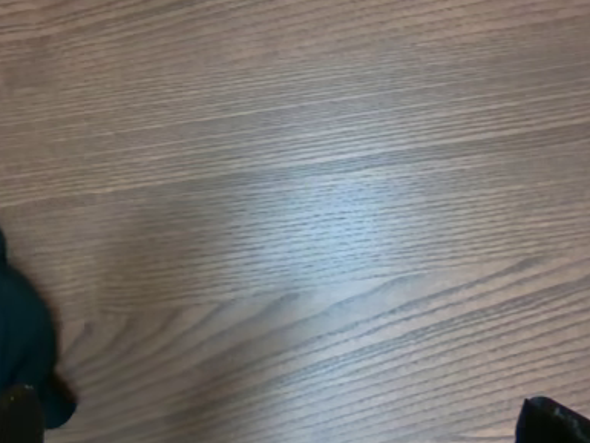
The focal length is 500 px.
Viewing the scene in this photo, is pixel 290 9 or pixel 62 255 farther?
pixel 290 9

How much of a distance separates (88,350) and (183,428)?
0.284 feet

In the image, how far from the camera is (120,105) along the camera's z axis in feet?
1.186

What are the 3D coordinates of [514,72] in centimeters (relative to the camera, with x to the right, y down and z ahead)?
(16.8, -11.4, 39.0)

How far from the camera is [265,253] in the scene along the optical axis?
360mm

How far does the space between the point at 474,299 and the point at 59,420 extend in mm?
305

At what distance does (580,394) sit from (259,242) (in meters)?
0.264

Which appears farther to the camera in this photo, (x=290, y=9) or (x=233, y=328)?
(x=290, y=9)

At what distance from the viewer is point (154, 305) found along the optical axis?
1.147 feet

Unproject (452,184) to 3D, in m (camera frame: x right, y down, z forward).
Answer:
(0.118, -0.027, 0.377)

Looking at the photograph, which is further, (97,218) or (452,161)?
(452,161)

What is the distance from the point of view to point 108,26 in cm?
36.6

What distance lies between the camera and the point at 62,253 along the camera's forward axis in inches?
13.69

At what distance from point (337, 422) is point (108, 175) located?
242 millimetres

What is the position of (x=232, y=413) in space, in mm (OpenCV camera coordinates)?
(-45, 136, 347)

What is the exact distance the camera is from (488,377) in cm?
36.5

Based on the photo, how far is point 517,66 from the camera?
390 mm

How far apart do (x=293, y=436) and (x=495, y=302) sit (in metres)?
0.178

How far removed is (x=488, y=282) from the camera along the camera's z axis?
14.64 inches

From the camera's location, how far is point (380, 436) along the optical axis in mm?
354

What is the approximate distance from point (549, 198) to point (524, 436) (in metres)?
0.331
